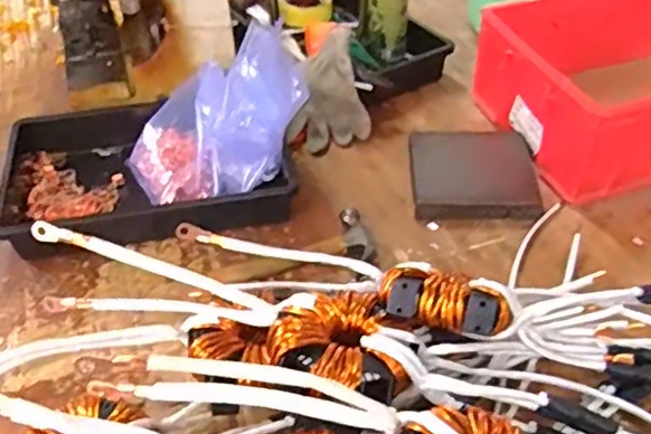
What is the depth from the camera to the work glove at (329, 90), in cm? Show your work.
Opposite edges: (329, 27), (328, 148)
True size across the view ≈ 17.8 cm
Size in pixels = √((329 - 328)² + (148 - 27)²) = 121 px
Focal length ≈ 660 px
Depth = focal length × true size / size in pixels = 660 × 17.8 / 121 = 97.1 cm
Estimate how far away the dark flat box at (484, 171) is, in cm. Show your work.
Opposite edges: (410, 176), (537, 177)
True size across the view ≈ 17.3 cm
Size in pixels = √((537 - 410)² + (177 - 176)²) = 127 px
Depth = focal length × true size / size in pixels = 660 × 17.3 / 127 = 89.9 cm
